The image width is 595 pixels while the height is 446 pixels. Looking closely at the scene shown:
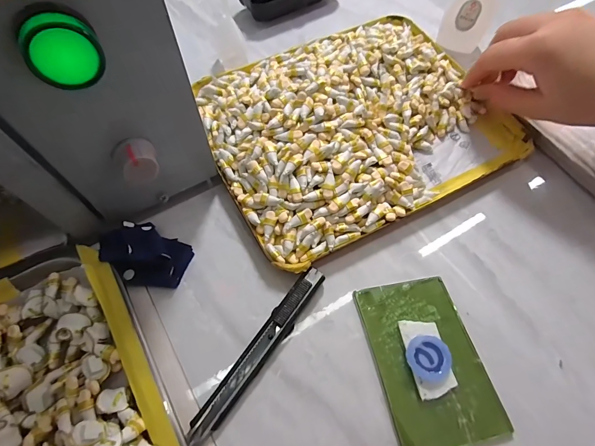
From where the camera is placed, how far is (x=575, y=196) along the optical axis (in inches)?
10.82

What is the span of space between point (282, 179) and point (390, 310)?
121mm

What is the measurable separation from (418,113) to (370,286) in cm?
15.4

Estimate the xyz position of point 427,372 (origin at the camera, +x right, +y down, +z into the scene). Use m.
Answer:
(0.082, 0.094, 0.204)

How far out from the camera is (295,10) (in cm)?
36.9

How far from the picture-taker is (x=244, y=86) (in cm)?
29.5

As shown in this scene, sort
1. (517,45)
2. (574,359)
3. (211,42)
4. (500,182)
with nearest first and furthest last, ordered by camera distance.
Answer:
1. (574,359)
2. (517,45)
3. (500,182)
4. (211,42)

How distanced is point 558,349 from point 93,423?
288mm

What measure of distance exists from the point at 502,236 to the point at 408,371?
0.132m

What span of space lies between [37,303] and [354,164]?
0.234 meters

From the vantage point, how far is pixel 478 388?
0.203m

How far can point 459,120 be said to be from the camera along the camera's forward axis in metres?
0.300

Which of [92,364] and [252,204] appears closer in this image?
[92,364]

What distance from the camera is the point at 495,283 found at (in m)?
0.239

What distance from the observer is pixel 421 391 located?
200 millimetres

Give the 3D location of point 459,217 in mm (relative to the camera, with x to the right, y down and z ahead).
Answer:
(128, -4, 264)

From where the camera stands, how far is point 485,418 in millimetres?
196

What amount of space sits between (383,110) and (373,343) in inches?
7.40

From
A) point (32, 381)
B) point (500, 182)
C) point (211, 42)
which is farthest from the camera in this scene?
point (211, 42)

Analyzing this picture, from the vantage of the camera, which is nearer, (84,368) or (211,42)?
(84,368)

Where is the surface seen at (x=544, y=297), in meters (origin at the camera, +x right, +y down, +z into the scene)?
(0.174, 0.053, 0.233)

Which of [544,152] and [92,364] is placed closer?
[92,364]

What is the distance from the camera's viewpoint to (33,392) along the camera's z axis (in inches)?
7.17
